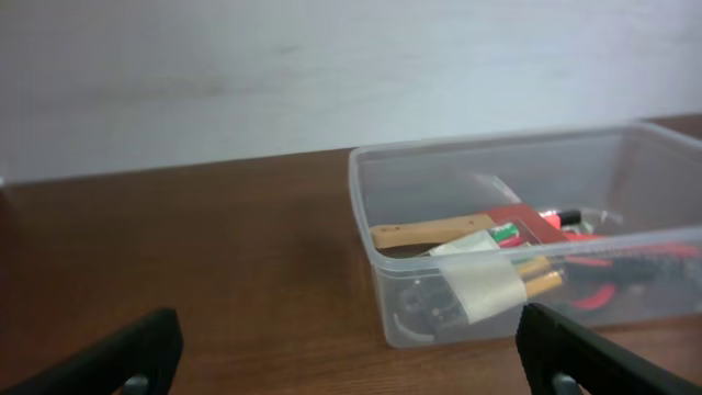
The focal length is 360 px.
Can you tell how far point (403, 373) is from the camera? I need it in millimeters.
Approximately 261mm.
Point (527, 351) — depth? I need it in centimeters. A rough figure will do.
Roughly 9cm.
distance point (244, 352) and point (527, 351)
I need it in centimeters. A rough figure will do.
Best guess: 25cm.
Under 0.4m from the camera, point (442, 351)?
yes
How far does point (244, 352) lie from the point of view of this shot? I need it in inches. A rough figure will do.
It's roughly 11in from the lens.
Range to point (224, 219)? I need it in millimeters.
About 460mm from the camera.
